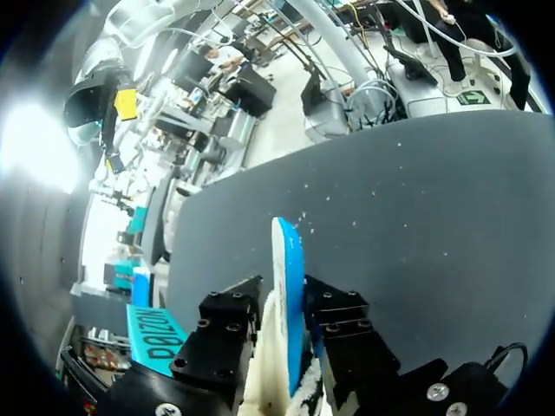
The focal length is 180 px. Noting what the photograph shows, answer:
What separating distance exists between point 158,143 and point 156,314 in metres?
3.465

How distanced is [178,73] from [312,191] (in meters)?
2.234

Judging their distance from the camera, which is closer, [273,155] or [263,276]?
[263,276]

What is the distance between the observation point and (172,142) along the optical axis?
2.990m

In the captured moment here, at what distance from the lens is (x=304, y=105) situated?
82.3 cm

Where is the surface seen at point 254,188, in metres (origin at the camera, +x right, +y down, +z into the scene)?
(-0.048, -0.042, 0.307)

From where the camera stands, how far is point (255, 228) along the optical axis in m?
0.274

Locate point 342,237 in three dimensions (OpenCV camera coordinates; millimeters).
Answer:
(60, 25, 179)

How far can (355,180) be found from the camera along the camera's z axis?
0.186 m

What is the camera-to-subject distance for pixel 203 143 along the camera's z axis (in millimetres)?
2032

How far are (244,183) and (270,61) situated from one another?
364.9cm

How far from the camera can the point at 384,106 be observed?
28.10 inches

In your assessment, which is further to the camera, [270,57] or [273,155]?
[270,57]

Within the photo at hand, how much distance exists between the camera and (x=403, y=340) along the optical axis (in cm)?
10.4

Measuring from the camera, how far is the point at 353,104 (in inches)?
28.73

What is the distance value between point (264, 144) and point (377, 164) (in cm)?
165.9

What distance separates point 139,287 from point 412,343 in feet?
4.948

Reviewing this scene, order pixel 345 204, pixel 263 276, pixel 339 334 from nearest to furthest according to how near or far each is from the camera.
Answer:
pixel 339 334 → pixel 345 204 → pixel 263 276

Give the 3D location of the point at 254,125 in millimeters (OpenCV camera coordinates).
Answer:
(-325, -1005, 1913)

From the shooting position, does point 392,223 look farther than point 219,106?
No

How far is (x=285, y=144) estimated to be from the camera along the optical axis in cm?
147.0

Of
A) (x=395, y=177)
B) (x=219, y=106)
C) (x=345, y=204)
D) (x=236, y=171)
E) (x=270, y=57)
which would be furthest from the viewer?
(x=270, y=57)

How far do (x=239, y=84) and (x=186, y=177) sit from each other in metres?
1.900
